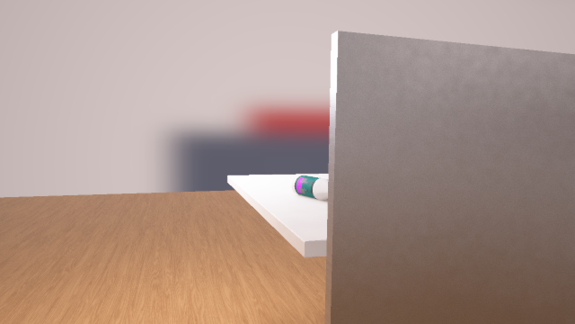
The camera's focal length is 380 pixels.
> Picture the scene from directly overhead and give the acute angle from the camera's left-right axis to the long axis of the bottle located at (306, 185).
55 deg.
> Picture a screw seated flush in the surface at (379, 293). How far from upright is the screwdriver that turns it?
90 deg.
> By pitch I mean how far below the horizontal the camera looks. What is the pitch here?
5 deg.
